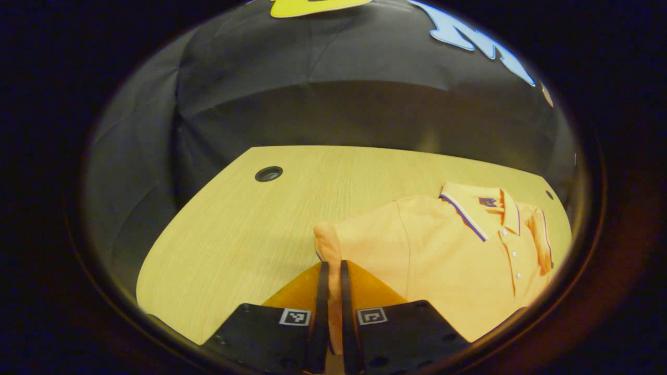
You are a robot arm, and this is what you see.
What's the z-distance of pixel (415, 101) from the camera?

About 27.9 centimeters.

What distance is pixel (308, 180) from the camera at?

About 26.6 centimeters.

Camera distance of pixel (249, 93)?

About 32.5 centimeters.

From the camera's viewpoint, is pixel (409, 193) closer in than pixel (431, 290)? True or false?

False.

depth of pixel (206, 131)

About 42.2 centimeters.

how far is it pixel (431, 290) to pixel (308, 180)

About 24.1 centimeters.

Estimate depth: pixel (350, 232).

About 17.9 centimeters.

